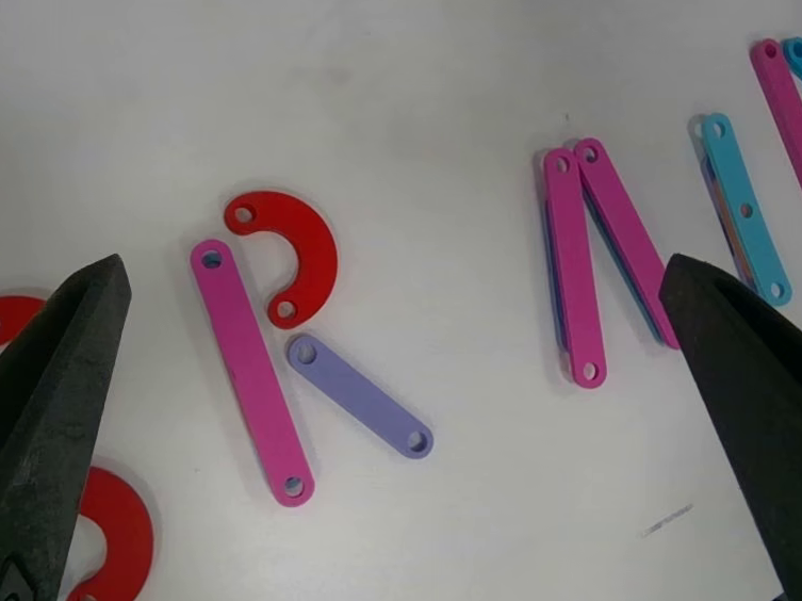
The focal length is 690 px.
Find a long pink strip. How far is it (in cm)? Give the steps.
Position in the image: (573, 270)
Edges: (557, 150), (589, 388)
Apparent span = √((589 − 557)² + (388 − 150)²) = 240 px
Physical span ≈ 13.0 cm
Depth = focal length × physical span ÷ apparent span = 690 × 13.0 ÷ 240 = 37.4 cm
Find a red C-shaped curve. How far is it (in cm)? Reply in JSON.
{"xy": [261, 211], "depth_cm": 33.5}
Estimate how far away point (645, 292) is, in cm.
37.9
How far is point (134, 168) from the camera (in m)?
0.33
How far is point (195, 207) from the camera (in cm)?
33.3
